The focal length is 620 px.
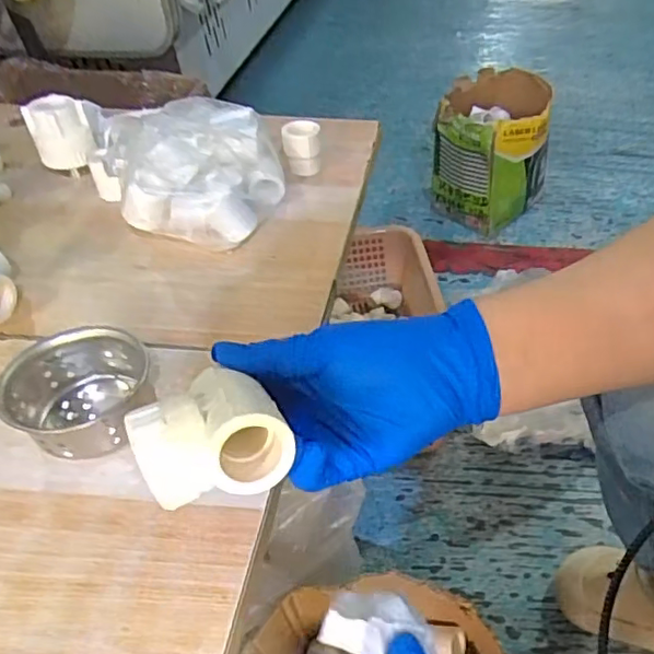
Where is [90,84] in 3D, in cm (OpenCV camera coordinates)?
(-36.9, -39.2, 111.4)

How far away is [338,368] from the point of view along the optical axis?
293mm

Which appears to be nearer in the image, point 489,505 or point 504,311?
point 504,311

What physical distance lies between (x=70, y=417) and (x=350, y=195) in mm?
290

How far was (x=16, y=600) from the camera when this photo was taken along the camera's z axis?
1.026 feet

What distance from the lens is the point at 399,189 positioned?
4.605 feet

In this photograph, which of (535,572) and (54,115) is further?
(535,572)

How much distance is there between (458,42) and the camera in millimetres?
2035

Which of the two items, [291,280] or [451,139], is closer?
[291,280]

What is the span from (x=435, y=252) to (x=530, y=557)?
24.74 inches

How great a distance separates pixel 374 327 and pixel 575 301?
3.97 inches

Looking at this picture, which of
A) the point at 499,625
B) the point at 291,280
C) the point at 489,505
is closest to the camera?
the point at 291,280

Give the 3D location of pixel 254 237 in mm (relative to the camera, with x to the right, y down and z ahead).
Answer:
(-51, -69, 513)

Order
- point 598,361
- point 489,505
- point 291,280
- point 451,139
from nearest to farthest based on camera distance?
point 598,361 → point 291,280 → point 489,505 → point 451,139

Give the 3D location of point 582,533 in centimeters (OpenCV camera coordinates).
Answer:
(33.8, 27.1, 76.2)

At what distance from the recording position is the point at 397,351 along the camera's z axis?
11.63 inches

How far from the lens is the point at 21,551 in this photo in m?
0.332

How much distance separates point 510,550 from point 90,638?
0.597 metres

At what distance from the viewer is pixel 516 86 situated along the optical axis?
126.6 cm

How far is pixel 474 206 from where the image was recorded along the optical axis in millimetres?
1221

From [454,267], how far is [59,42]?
855 mm

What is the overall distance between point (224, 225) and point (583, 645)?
60.2 cm

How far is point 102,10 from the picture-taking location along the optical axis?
1207 millimetres
